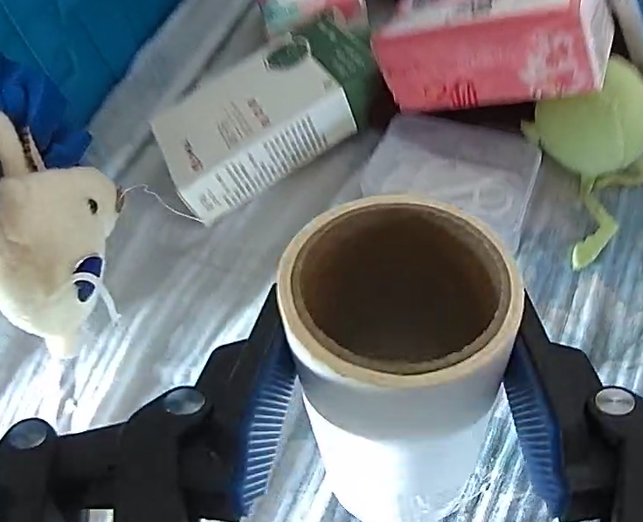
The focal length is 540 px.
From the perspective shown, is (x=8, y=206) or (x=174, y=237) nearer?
(x=8, y=206)

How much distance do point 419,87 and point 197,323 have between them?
0.582 ft

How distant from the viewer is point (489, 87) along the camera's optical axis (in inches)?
9.81

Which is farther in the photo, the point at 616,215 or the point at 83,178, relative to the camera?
the point at 616,215

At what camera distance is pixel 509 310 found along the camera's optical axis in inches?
3.50

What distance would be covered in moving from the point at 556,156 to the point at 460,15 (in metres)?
0.094

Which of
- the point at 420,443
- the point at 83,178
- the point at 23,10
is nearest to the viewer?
the point at 420,443

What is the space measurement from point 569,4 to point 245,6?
0.946 feet

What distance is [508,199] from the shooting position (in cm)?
25.4

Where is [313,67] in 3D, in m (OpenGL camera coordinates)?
(-0.007, 0.116, -0.309)

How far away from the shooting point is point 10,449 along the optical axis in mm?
71

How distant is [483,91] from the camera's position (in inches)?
9.93

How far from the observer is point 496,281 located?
0.098 metres

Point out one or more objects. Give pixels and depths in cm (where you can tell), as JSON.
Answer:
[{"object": "cream plush animal", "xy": [44, 240], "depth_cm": 14.2}, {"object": "white film roll", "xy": [398, 357]}]

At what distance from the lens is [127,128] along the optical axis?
37.6cm

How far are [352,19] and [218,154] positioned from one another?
0.137 metres

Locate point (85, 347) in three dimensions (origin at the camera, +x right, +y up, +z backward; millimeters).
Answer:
(-143, -57, -301)

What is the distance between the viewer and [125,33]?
37.9cm
